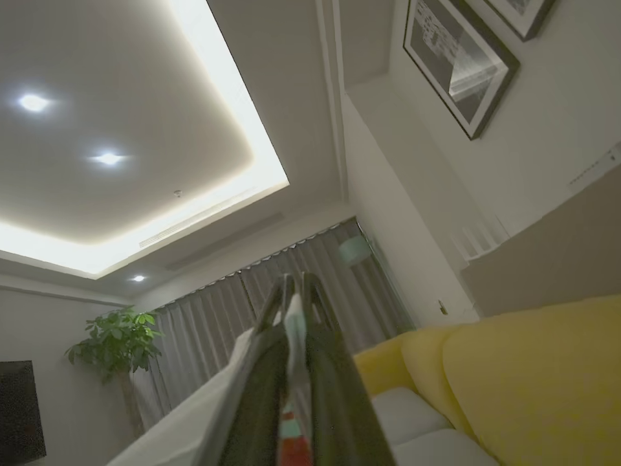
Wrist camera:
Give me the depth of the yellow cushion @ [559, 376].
Approximately 0.515 metres.
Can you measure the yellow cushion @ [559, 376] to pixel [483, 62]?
I'd say 1.046 metres.
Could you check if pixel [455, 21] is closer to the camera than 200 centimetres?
Yep
